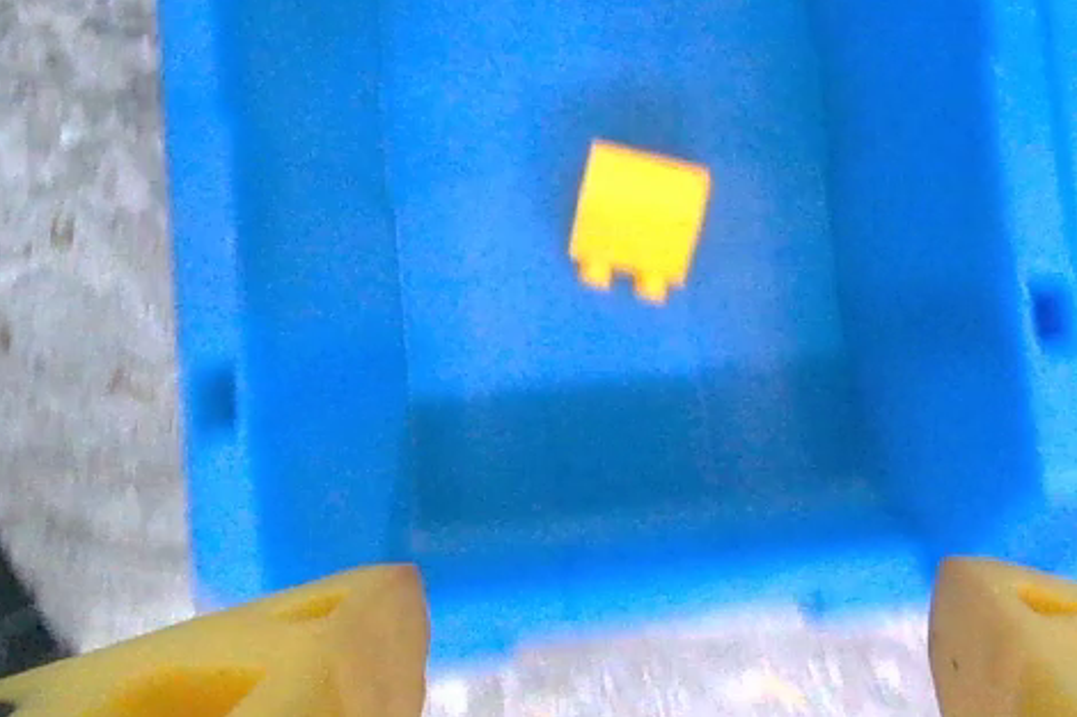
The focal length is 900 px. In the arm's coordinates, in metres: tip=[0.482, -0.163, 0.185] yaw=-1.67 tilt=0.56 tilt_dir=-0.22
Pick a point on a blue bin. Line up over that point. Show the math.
Blue bin: pixel (262, 182)
Where the gripper would land: (631, 459)
Gap right in the picture: about -0.069 m
Gap up in the picture: about 0.058 m
Picture right, in the arm's axes = (cos(yaw), sin(yaw)) = (cos(-1.67), sin(-1.67)) = (-0.099, -0.995)
Picture up, in the arm's axes = (-sin(yaw), cos(yaw)) = (0.995, -0.099)
Move = gap right * picture right + gap up * picture up = -0.069 * (-0.099, -0.995) + 0.058 * (0.995, -0.099) = (0.065, 0.063) m
Goal = tip + move = (0.482, -0.163) + (0.065, 0.063) = (0.547, -0.100) m
Distance to move = sqrt(0.065^2 + 0.063^2) = 0.091 m
Lined up before the move (within 0.02 m)? 0.091 >= 0.02, so no
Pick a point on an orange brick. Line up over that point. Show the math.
Orange brick: pixel (638, 216)
Where the gripper would land: (631, 459)
Gap right in the picture: about 0.002 m
Gap up in the picture: about 0.064 m
Picture right, in the arm's axes = (cos(yaw), sin(yaw)) = (cos(-1.67), sin(-1.67)) = (-0.099, -0.995)
Picture up, in the arm's axes = (-sin(yaw), cos(yaw)) = (0.995, -0.099)
Move = gap right * picture right + gap up * picture up = 0.002 * (-0.099, -0.995) + 0.064 * (0.995, -0.099) = (0.063, -0.008) m
Goal = tip + move = (0.482, -0.163) + (0.063, -0.008) = (0.545, -0.171) m
Distance to move = sqrt(0.063^2 + (-0.008)^2) = 0.064 m
Lined up before the move (within 0.02 m)? 0.064 >= 0.02, so no
